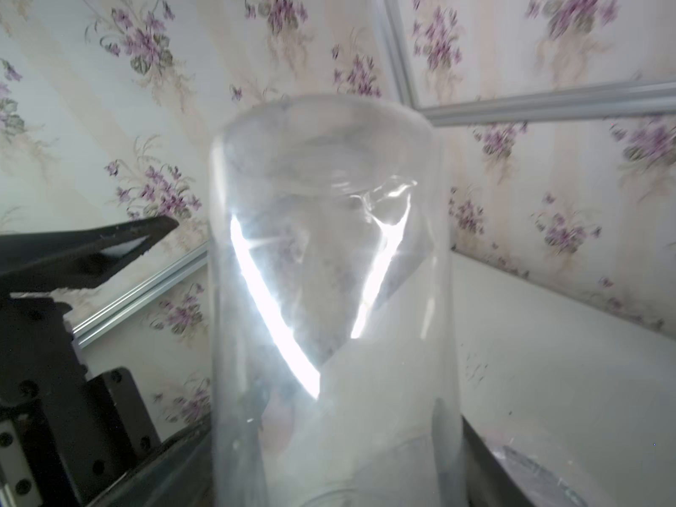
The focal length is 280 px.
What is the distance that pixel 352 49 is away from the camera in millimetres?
591

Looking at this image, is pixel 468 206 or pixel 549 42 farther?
pixel 468 206

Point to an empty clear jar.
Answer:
(329, 263)

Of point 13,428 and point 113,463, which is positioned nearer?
point 13,428

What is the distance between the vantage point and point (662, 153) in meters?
0.379

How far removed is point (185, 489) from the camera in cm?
6.2

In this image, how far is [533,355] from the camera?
0.527 meters

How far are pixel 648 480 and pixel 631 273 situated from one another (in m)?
0.301

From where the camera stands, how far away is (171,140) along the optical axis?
495 millimetres

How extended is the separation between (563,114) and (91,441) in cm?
61.6

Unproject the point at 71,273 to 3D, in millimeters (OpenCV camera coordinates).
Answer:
(-144, 10, 159)

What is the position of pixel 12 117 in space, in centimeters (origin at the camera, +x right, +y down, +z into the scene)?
(-44.6, -17.4, 40.5)

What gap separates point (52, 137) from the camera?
0.428 m

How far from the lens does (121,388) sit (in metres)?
0.169

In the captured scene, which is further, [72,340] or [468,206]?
[468,206]

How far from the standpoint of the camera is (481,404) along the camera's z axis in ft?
1.655

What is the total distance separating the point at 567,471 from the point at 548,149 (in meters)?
0.487

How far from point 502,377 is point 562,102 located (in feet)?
1.456
